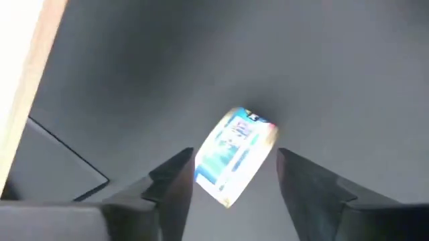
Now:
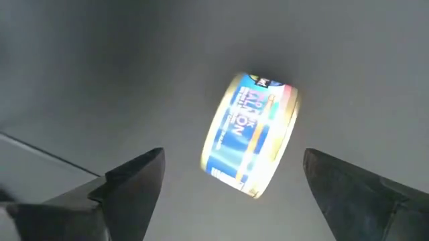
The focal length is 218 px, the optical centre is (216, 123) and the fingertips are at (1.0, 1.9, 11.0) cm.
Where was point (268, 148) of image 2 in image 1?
[244, 167]
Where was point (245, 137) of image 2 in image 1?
[229, 154]
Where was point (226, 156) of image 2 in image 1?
[212, 166]
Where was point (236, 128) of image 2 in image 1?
[225, 145]
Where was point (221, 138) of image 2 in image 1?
[212, 151]
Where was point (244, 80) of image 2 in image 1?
[240, 111]
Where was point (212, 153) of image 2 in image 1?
[202, 162]
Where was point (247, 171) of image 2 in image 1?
[225, 182]
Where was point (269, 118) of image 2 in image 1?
[250, 143]
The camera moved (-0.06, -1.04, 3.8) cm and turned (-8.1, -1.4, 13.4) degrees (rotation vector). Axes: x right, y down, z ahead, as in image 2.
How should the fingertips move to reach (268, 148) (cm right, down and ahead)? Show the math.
Same point in image 1: (244, 167)
Lens distortion: small
Without the rotation = (244, 167) rotated by (8.1, 1.4, -13.4) degrees = (255, 128)
Parallax in y = 128 - 148 = -20 px
Pixels from centre = 128 - 123 = 5 px
Depth = (focal length * move down - pixels from centre * move ahead) / parallax = (218 * (-1.04) - 5 * 3.8) / (-20) = (-226.72 - 19) / (-20) = -245.72 / (-20) = 12.3 cm
Right of the camera = (x - centre x) * depth / focal length = (268 - 216) * 12.3 / 218 = 2.9 cm
Down from the camera = (y - centre y) * depth / focal length = (148 - 123) * 12.3 / 218 = 1.4 cm
Offset = (right, down, depth) - fingertips = (2.9, 1.4, 12.3) - (1.0, 1.9, 11.0) = (1.9, -0.5, 1.3) cm
Between the fingers? maybe
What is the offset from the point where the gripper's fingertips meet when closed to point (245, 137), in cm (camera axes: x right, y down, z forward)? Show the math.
Same point in image 1: (229, 154)
Lens distortion: small
Without the rotation = (229, 154) rotated by (8.1, 1.4, -13.4) degrees = (237, 119)
Parallax in y = 119 - 137 = -18 px
Pixels from centre = 119 - 123 = -4 px
Depth = (focal length * move down - pixels from centre * move ahead) / parallax = (218 * (-1.04) - (-4) * 3.8) / (-18) = (-226.72 - (-15.2)) / (-18) = -211.52 / (-18) = 11.8 cm
Right of the camera = (x - centre x) * depth / focal length = (245 - 216) * 11.8 / 218 = 1.6 cm
Down from the camera = (y - centre y) * depth / focal length = (137 - 123) * 11.8 / 218 = 0.8 cm
Offset = (right, down, depth) - fingertips = (1.6, 0.8, 11.8) - (1.0, 1.9, 11.0) = (0.6, -1.1, 0.8) cm
Between the fingers? maybe
